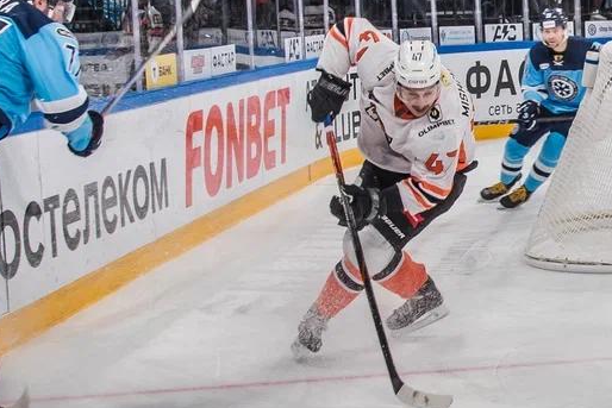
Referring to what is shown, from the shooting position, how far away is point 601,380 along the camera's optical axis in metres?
4.28

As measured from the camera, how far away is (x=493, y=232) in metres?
7.12

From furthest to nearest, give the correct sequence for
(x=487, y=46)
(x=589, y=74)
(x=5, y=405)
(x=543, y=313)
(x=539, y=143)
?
(x=487, y=46), (x=539, y=143), (x=589, y=74), (x=543, y=313), (x=5, y=405)

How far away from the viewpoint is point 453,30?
10.8 metres

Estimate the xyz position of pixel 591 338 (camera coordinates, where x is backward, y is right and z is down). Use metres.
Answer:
(-4.81, 1.08, 0.51)

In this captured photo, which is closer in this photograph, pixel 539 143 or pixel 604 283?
pixel 604 283

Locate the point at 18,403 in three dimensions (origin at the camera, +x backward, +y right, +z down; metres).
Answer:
(-4.14, -0.88, 0.61)

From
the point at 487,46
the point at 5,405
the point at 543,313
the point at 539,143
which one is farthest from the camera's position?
the point at 487,46

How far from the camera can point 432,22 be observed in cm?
1060

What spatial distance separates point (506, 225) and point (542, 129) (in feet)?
2.86

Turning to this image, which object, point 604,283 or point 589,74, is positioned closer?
point 604,283

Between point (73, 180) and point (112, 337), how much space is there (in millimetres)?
709

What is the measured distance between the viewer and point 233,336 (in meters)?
5.12

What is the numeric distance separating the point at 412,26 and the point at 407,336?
5836mm

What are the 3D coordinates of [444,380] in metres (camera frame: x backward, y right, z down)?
(-4.39, 0.47, 0.60)

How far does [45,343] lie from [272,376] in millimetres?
1020

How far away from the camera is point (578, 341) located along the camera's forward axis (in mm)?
4770

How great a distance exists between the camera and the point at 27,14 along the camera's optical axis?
4.54m

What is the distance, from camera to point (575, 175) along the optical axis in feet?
21.1

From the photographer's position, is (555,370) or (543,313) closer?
(555,370)

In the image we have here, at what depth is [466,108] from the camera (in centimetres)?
483

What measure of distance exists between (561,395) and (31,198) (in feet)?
7.19

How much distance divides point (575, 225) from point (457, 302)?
1.22 m
